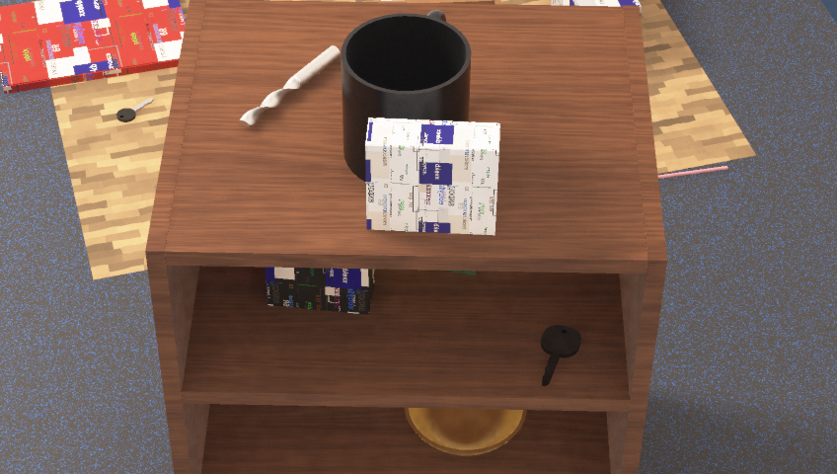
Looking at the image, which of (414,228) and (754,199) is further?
(754,199)

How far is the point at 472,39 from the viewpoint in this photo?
52.98 inches

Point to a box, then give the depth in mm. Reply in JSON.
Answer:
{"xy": [431, 176], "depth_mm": 1166}

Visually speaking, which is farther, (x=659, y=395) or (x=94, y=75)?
(x=94, y=75)

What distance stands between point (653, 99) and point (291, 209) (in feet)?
2.644

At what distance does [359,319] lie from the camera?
132.8cm

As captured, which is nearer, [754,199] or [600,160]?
[600,160]

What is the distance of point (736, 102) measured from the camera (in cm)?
194.0

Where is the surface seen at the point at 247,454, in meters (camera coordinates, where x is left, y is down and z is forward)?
(0.128, 0.163, 1.409)

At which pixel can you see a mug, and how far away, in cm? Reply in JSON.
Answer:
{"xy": [402, 66], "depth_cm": 125.8}

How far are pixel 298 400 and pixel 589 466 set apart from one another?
0.819ft

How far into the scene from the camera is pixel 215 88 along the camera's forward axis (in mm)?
1303

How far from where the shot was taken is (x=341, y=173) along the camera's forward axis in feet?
4.070

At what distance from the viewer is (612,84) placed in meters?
1.310

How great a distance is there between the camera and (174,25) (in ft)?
6.591

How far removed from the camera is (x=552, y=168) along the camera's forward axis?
124.6cm

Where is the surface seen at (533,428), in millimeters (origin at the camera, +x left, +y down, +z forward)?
(-87, 145, 1430)

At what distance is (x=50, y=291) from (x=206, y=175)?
1.779 ft

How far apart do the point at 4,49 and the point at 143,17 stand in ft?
0.497
